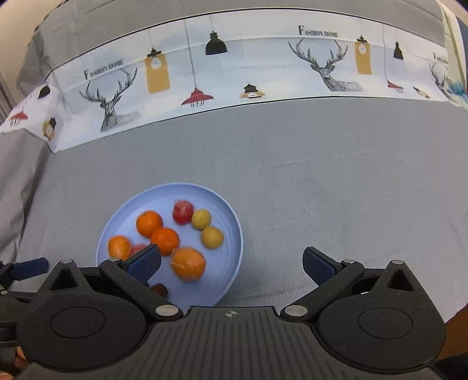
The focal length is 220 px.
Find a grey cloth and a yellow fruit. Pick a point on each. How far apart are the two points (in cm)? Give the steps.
Grey cloth: at (366, 181), depth ≈ 29.8 cm
Yellow fruit: at (202, 217), depth ≈ 27.3 cm
Offset across the image ≈ 25.2 cm
Depth offset = 29.8 − 27.3 = 2.5 cm
Distance = √(offset across the image² + depth offset²) = √(25.2² + 2.5²) = 25.3 cm
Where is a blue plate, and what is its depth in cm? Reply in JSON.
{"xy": [223, 262], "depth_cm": 24.9}
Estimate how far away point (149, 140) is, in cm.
42.8
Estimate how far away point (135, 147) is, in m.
0.420
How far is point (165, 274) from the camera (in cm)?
24.8
